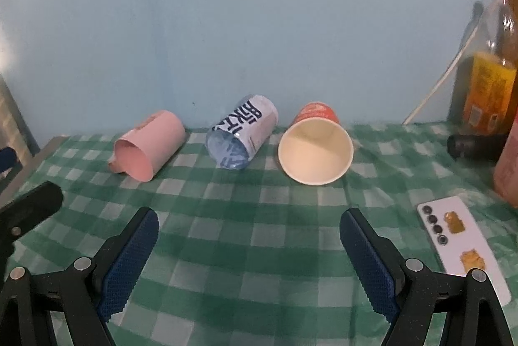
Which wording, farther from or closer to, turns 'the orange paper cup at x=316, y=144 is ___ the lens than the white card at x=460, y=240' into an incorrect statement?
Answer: closer to
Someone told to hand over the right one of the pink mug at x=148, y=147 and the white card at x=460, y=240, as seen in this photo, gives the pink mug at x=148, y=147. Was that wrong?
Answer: yes
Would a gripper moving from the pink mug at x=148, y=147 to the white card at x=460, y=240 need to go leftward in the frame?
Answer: no
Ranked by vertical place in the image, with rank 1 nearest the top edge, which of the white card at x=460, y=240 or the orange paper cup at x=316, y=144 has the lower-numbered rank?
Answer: the orange paper cup
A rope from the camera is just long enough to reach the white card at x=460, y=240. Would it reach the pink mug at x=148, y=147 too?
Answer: no
